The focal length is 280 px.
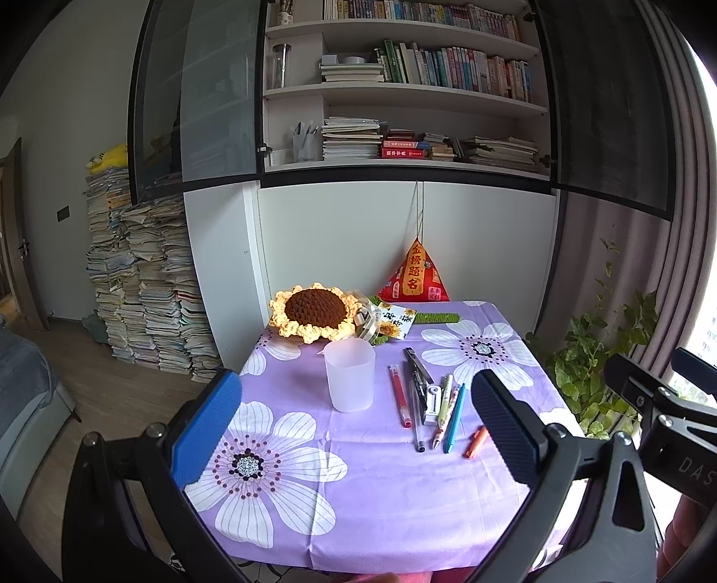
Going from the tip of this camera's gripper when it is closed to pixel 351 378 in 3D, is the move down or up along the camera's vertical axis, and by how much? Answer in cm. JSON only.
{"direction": "down", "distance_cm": 8.2}

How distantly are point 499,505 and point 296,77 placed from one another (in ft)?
3.796

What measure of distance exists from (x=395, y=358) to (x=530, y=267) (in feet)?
2.356

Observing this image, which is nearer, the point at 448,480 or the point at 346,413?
the point at 448,480

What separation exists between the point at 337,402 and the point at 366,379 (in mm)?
62

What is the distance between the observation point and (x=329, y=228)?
2.772ft

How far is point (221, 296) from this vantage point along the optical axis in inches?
34.65

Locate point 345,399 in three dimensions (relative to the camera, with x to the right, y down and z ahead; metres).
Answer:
(-0.021, 0.157, 0.383)

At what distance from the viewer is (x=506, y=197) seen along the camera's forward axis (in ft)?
2.587

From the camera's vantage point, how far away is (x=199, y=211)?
2.468ft

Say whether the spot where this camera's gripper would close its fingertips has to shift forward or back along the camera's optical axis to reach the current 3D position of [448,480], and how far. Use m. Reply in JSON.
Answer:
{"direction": "forward", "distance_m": 0.146}

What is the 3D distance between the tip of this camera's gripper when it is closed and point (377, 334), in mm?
413

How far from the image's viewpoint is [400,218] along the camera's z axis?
32.71 inches

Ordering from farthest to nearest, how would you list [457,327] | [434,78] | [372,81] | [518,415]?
[434,78], [372,81], [457,327], [518,415]

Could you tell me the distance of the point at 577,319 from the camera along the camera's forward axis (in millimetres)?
557

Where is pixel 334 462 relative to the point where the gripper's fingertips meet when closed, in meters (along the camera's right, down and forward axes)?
(-0.034, 0.188, 0.182)

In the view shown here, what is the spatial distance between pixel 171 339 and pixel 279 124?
1.053m

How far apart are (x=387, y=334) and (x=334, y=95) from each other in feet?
2.668

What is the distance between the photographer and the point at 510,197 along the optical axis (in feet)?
2.587

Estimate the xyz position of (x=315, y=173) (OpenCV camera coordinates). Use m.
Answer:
(-0.138, -0.371, 0.791)

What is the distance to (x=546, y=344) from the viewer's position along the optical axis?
0.966 metres

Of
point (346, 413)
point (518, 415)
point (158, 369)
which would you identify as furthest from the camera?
point (158, 369)

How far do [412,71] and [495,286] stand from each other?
0.853 metres

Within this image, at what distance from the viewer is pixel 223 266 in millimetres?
831

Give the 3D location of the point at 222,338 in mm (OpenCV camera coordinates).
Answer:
(-532, 175, 956)

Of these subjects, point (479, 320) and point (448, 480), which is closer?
point (448, 480)

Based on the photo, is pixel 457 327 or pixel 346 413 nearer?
pixel 346 413
